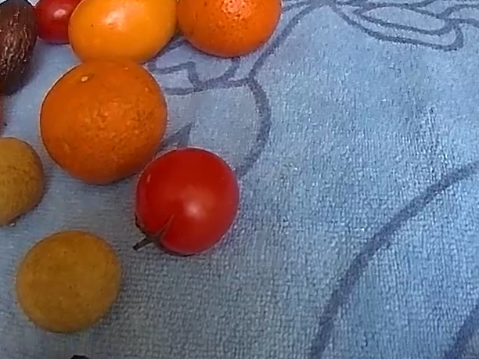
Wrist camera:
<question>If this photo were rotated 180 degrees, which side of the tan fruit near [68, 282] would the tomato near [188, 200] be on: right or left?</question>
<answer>Left</answer>
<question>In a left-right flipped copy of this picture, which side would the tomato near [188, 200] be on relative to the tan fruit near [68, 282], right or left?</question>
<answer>Left</answer>
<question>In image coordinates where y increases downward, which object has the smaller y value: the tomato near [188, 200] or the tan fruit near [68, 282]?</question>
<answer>The tomato</answer>
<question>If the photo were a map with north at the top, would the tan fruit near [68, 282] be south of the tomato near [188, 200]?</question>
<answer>Yes</answer>
